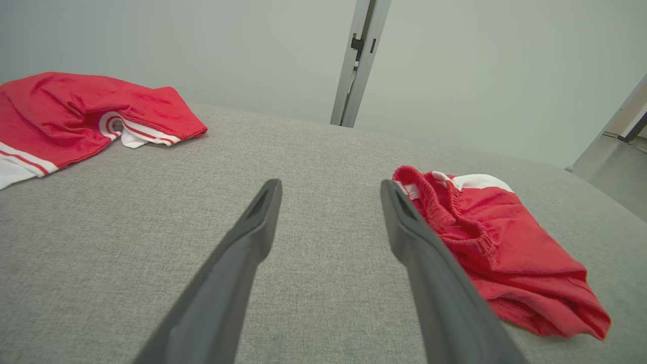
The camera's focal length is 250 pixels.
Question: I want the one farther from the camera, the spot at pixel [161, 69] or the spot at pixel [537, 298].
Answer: the spot at pixel [161, 69]

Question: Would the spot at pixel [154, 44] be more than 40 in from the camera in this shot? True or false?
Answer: false

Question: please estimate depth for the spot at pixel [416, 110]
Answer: 29.9 in

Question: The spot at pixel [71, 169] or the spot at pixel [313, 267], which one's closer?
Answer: the spot at pixel [313, 267]

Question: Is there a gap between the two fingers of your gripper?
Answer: Yes, the two fingers are apart.

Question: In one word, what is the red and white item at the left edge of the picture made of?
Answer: Fabric

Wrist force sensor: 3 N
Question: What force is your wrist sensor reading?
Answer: 3 N

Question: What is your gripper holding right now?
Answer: The gripper isn't holding anything.

